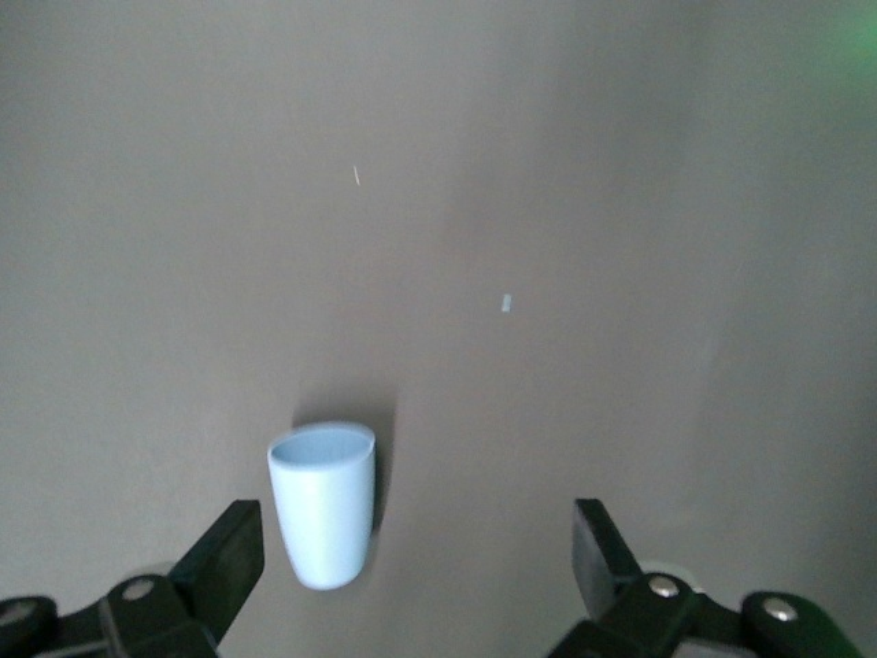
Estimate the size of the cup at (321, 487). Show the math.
Actual size: about 13.1 cm
Endpoints: (321, 422), (321, 588)
Size in the image = 588 - 422 = 166 px
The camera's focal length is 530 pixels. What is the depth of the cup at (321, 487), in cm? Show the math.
Depth = focal length * actual size / size in the image = 530 * 13.1 / 166 = 41.8 cm
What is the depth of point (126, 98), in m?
0.385
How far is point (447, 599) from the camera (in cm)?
47.1
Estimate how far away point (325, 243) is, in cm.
42.0
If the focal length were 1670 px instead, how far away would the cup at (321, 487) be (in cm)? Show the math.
Depth = focal length * actual size / size in the image = 1670 * 13.1 / 166 = 131.8 cm
